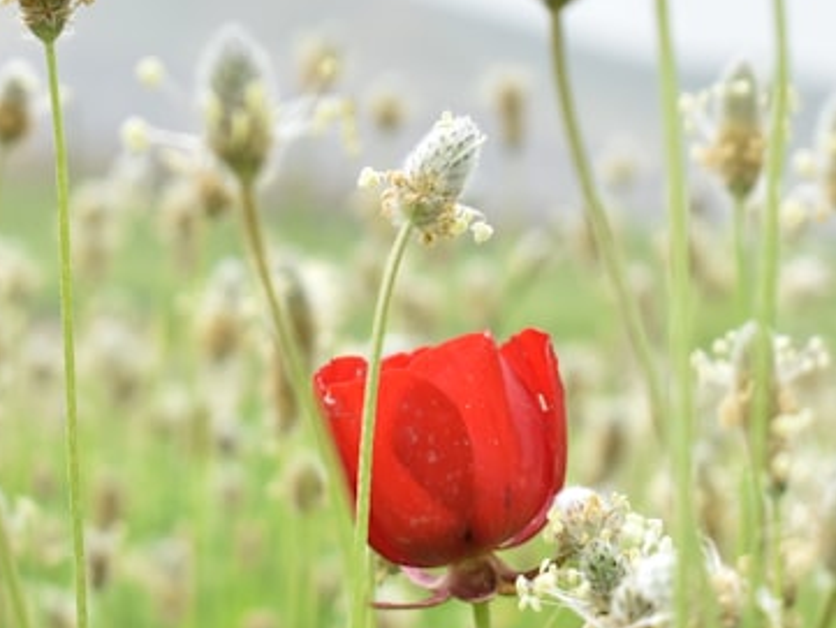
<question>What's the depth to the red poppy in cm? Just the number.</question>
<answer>50.6</answer>
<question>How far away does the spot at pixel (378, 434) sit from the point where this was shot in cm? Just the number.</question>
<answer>50.7</answer>
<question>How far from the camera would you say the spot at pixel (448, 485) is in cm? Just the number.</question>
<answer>50.7</answer>
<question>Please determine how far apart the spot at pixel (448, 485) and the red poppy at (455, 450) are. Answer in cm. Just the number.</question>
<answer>0.5</answer>
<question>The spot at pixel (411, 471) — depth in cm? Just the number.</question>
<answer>50.7</answer>
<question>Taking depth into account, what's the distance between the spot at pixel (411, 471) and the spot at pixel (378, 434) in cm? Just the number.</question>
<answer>0.7</answer>
